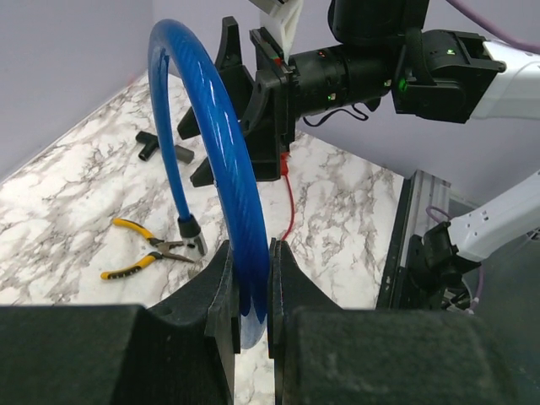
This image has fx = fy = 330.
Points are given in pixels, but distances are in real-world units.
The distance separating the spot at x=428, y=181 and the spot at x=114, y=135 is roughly 744 mm.
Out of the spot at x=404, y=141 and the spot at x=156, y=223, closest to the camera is the spot at x=156, y=223.
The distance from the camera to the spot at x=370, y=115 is 767 mm.
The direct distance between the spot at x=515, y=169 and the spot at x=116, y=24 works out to 927 mm.
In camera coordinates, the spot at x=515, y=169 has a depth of 727 mm.
